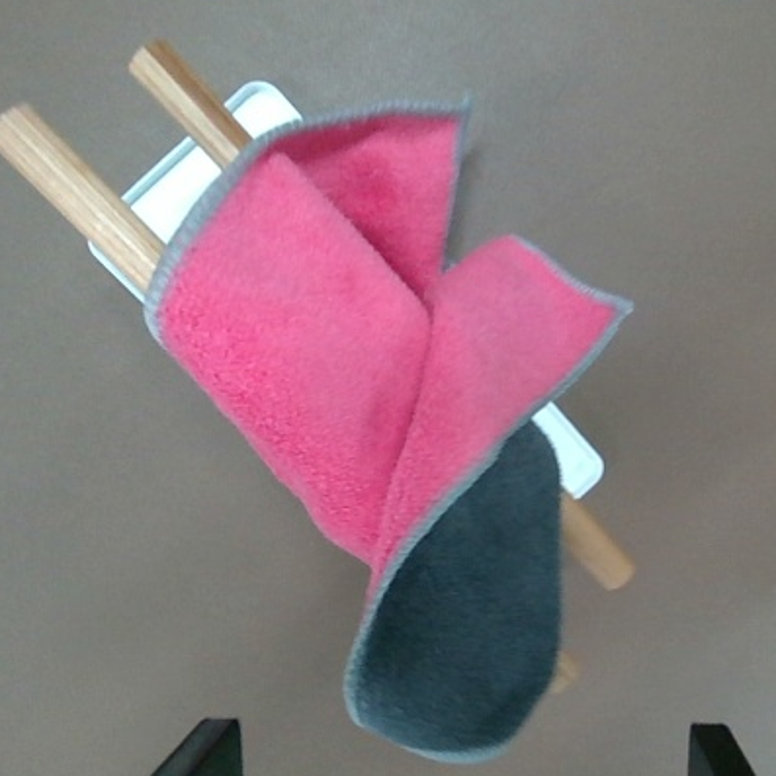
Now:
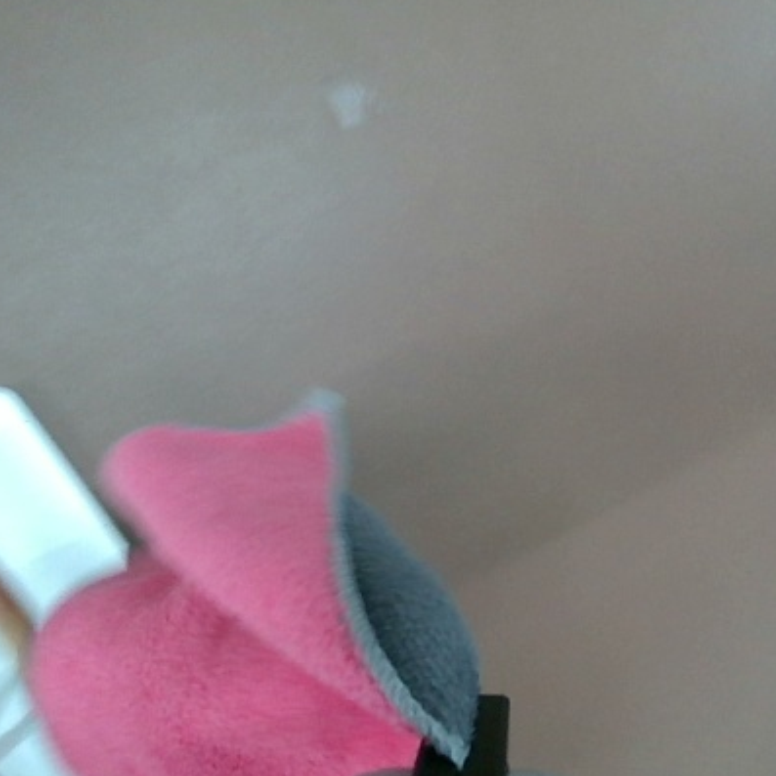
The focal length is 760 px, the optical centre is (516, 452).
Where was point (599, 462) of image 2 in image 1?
out of view
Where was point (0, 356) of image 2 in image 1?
[251, 49]
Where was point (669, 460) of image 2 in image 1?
out of view
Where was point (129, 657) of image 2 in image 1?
moved
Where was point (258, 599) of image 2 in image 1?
moved
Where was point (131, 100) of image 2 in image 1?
out of view
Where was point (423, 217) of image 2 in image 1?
out of view
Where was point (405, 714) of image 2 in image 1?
moved
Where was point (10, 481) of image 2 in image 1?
hidden
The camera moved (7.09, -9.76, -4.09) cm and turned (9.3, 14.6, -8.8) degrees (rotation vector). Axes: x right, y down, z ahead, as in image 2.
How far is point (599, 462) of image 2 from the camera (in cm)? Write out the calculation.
In image 1: out of view, so can't triangulate
Depth ~ 48.8 cm
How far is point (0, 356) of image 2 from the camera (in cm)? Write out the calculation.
In image 1: (251, 49)
Lens distortion: small
Corrected for the turn = (251, 49) rotated by (-9.3, -14.6, 8.8) degrees = (102, 108)
Disparity in y = 108 - 356 = -248 px
Pixels from centre = 108 - 452 = -344 px
Depth = (focal length * move down - pixels from centre * move ahead) / disparity = (760 * (-9.76) - (-344) * (-4.09)) / (-248) = (-7417.6 - 1406.96) / (-248) = -8824.56 / (-248) = 35.6 cm
